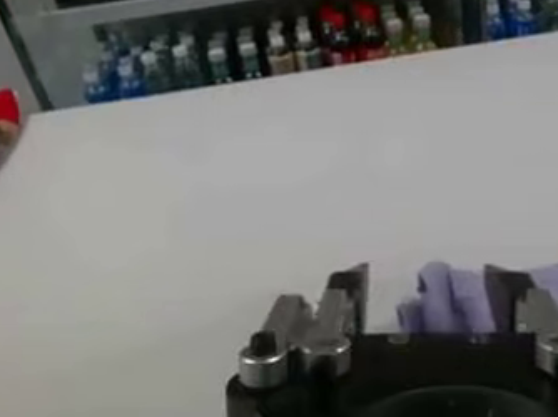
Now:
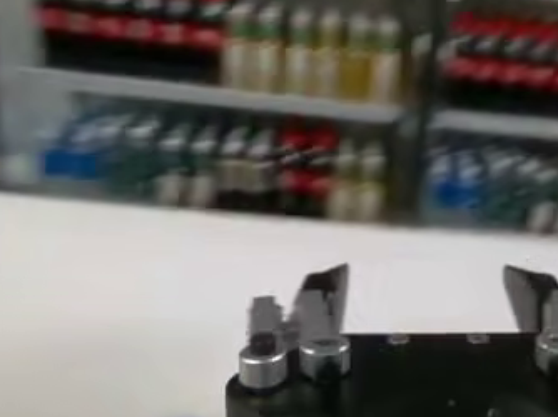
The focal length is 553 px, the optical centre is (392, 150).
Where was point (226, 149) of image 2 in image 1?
[269, 46]
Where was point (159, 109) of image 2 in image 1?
[188, 25]
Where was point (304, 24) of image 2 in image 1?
out of view
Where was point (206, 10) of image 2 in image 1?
out of view
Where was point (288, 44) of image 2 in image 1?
out of view
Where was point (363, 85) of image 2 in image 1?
out of view
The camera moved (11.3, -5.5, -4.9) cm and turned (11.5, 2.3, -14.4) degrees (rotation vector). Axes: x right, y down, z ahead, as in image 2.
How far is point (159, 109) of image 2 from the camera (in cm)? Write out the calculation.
Match in image 1: (188, 25)
Lens distortion: small
Without the rotation = (188, 25) rotated by (-11.5, -2.3, 14.4) degrees = (193, 88)
Shift in x = 193 - 159 = 34 px
Pixels from centre = 193 - 392 = -199 px
Depth = (focal length × move right - pixels from centre × move ahead) / shift = (553 × 11.3 - (-199) × (-4.9)) / 34 = (6248.9 - 975.1) / 34 = 5273.8 / 34 = 155.1 cm
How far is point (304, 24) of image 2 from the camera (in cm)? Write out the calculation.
Match in image 1: out of view, so can't triangulate
Depth by eye ≈ 134.1 cm
